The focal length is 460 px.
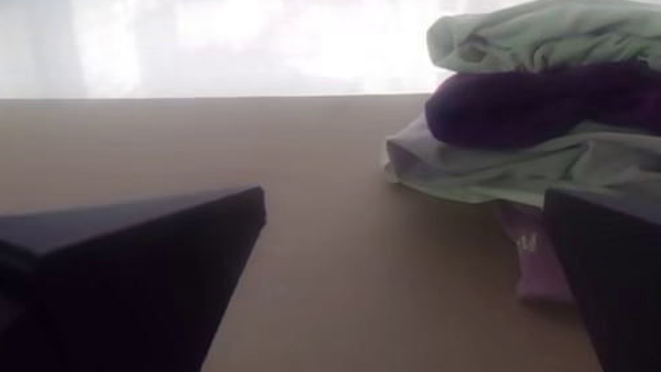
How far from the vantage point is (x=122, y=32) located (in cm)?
77.1

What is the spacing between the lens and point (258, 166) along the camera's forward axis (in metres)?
0.421

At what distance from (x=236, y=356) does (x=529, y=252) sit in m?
0.186

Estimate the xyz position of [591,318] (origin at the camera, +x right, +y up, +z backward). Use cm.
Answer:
(5.2, -3.1, -8.2)

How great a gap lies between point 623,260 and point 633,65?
0.628ft

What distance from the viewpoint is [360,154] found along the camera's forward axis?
42.9 centimetres

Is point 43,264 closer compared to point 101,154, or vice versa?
point 43,264

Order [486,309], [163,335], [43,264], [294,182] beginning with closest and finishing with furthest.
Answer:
[43,264] → [163,335] → [486,309] → [294,182]

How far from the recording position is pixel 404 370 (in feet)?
0.740

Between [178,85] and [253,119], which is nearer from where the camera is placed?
[253,119]

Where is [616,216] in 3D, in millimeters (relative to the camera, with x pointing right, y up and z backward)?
(51, -8, -71)

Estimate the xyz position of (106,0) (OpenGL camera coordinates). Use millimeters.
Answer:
(-441, 320, -741)

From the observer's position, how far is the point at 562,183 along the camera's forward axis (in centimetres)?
24.4

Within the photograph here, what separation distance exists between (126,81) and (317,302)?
2.385ft

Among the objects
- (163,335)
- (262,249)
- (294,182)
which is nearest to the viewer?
(163,335)

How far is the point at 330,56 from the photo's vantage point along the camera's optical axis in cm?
75.5

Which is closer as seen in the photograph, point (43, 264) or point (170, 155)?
point (43, 264)

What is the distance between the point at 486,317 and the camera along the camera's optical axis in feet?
0.811

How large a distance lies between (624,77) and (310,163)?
0.916ft

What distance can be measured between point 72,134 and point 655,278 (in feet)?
1.900

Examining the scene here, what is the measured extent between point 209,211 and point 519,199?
0.761 ft

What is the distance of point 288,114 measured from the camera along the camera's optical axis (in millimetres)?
517

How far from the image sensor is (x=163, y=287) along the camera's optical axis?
0.074 metres
